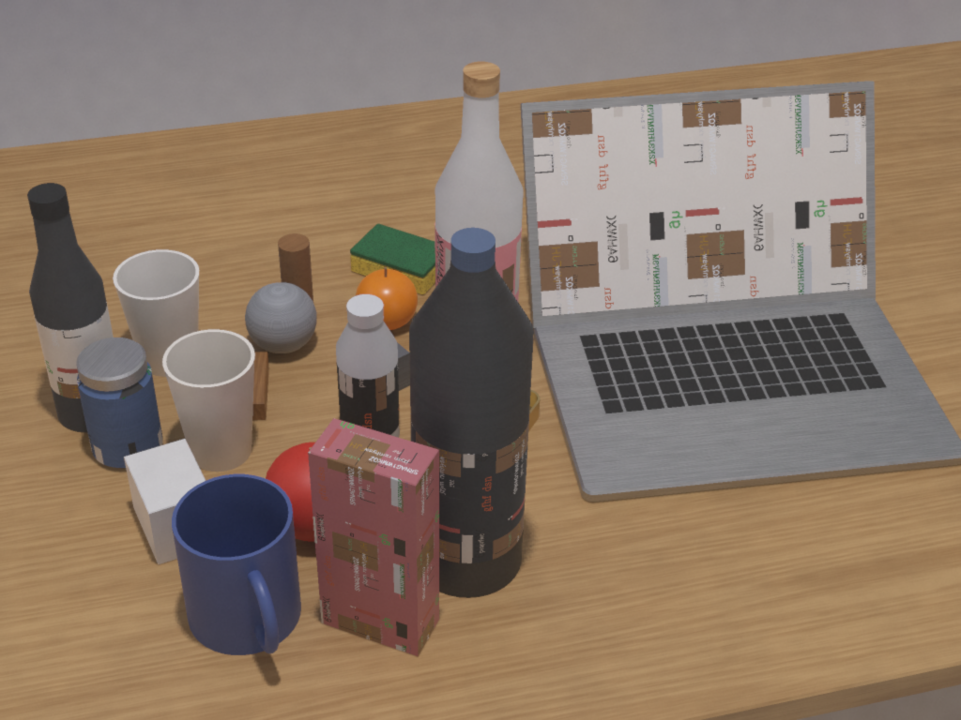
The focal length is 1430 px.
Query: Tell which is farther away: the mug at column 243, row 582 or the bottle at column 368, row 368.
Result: The bottle
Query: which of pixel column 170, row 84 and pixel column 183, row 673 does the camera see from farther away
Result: Pixel column 170, row 84
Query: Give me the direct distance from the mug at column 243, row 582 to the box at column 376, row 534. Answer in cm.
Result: 10.5 cm
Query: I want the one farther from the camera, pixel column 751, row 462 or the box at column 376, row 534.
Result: Pixel column 751, row 462
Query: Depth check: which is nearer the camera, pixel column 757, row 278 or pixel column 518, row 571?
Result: Pixel column 518, row 571
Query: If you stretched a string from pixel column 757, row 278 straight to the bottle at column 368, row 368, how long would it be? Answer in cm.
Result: 42.7 cm
